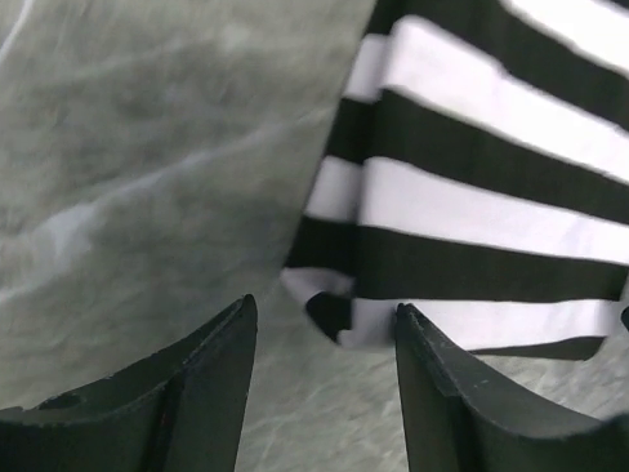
Prompt: I need the distance from the fingertips to the striped cloth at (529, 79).
[a] 112 millimetres
[b] 12 millimetres
[c] 25 millimetres
[d] 53 millimetres
Response: [a] 112 millimetres

